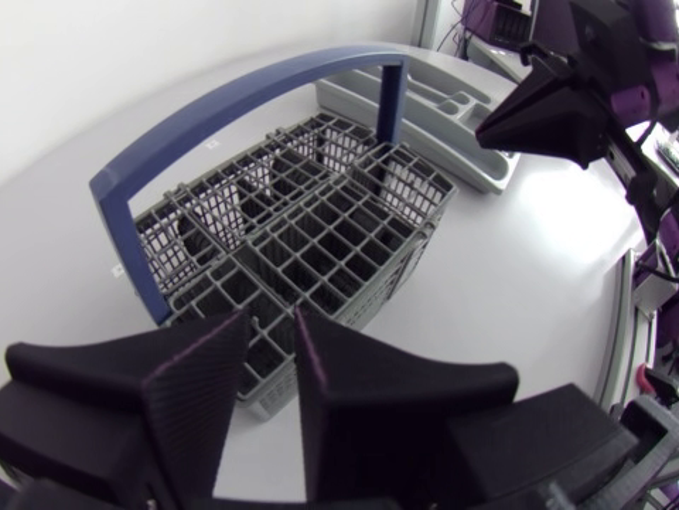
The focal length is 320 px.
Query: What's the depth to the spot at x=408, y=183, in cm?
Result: About 22.8 centimetres
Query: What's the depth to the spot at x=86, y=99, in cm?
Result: About 41.2 centimetres
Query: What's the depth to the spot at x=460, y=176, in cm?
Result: About 42.9 centimetres
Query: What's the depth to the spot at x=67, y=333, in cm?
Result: About 23.7 centimetres
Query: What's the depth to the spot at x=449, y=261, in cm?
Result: About 34.8 centimetres
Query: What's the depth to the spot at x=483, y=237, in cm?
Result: About 37.6 centimetres
